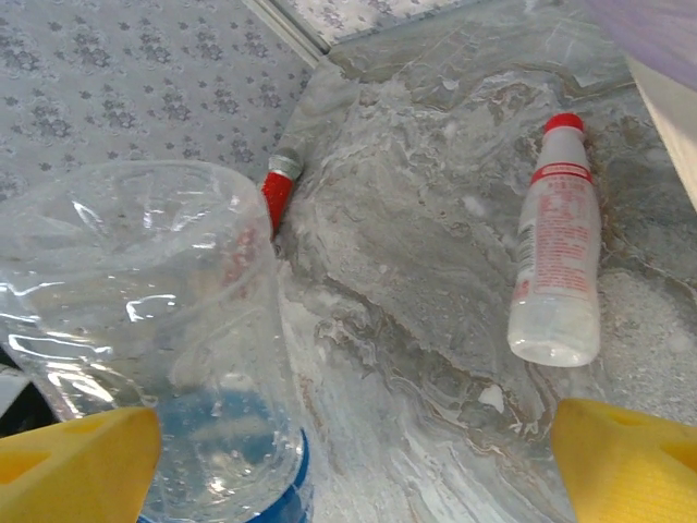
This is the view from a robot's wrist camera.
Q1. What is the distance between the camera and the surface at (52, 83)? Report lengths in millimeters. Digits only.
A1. 571

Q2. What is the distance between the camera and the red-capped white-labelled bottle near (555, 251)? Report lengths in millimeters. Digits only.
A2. 279

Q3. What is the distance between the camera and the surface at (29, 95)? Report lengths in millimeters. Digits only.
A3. 559

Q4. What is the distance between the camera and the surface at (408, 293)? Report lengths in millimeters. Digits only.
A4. 421

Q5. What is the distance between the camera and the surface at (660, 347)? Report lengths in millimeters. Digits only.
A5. 268

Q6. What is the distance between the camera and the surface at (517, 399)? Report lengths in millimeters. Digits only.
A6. 314

